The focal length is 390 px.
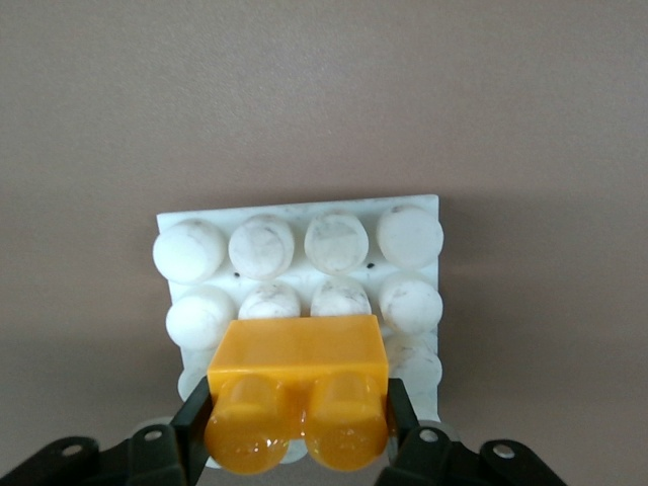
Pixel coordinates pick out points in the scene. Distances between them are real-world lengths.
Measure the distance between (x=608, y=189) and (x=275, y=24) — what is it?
0.171 meters

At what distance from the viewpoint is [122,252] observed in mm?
188

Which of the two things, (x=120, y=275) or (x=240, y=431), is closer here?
(x=240, y=431)

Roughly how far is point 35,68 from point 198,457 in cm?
17.1

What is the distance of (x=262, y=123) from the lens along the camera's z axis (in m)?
0.174

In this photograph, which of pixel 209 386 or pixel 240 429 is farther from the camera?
pixel 209 386

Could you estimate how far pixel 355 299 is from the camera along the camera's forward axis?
6.88 inches

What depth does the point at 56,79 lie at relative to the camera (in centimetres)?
16.7

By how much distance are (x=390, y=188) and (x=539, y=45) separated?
0.290 ft

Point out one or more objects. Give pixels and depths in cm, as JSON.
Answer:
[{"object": "yellow block", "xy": [299, 389], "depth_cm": 13.2}]

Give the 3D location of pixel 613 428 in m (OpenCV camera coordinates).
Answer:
(0.162, 0.103, 0.220)

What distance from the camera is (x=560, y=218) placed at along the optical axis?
0.619ft

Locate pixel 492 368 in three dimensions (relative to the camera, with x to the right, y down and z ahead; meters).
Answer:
(0.088, 0.065, 0.209)

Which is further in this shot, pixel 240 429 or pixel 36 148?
pixel 36 148

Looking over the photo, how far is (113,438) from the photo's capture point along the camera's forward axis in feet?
0.700

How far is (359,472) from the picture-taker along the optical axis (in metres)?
0.224

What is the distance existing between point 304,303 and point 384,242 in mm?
49

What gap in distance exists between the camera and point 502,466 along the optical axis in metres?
0.098
